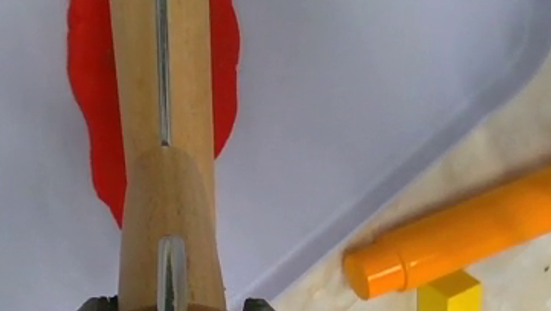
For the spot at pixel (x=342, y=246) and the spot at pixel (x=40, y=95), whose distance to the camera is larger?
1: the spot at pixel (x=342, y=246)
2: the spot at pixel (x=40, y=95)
1
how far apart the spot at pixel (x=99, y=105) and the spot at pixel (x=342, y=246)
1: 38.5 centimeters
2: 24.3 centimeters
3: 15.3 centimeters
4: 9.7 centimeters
3
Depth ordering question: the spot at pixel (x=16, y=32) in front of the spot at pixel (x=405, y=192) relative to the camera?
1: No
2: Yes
2
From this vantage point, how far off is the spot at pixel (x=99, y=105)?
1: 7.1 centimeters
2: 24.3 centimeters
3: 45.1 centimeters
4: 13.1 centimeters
2
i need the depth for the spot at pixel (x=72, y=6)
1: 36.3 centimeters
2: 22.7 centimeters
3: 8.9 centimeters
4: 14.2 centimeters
2
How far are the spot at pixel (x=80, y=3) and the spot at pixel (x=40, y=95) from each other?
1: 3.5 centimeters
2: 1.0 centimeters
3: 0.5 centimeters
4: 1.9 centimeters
1
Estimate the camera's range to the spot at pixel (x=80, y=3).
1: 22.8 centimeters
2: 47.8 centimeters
1
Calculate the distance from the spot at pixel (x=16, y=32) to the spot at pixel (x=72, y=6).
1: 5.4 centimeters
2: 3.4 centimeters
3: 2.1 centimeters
3
